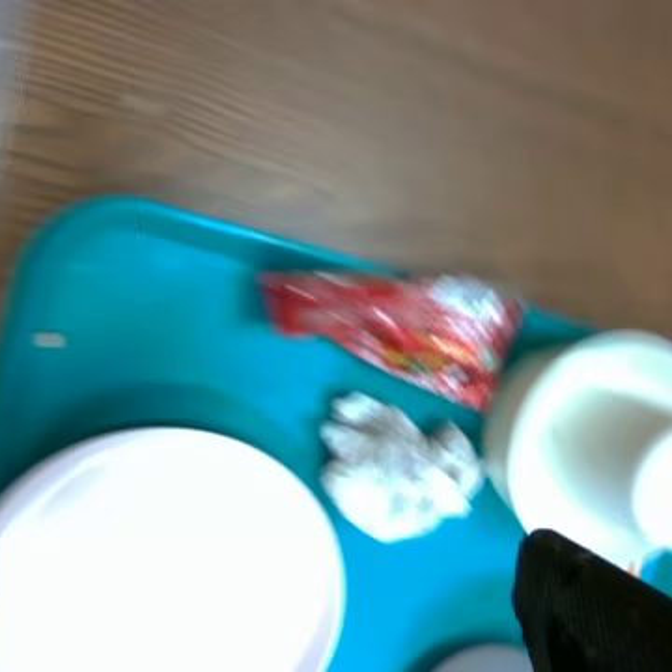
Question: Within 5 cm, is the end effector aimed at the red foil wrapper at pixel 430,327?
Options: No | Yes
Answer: No

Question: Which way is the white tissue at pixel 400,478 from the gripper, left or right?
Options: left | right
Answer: right

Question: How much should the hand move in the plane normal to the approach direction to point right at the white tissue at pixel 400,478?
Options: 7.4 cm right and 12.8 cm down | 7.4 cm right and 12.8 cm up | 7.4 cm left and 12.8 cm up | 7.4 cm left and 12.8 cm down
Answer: 7.4 cm right and 12.8 cm down

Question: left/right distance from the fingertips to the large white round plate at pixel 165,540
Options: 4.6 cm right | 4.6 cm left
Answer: 4.6 cm left

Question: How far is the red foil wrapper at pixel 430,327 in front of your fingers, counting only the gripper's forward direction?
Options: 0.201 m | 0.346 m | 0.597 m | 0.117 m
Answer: 0.201 m

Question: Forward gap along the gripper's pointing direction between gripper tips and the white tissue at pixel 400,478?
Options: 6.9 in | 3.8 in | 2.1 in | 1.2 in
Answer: 6.9 in

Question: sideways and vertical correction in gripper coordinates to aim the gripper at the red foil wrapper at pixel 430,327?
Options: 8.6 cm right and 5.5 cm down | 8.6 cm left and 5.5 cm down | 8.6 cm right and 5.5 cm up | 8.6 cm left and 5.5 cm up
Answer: 8.6 cm right and 5.5 cm down

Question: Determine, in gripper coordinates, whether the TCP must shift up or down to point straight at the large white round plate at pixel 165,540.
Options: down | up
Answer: down

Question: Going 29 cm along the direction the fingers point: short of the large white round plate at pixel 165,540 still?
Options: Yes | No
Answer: No

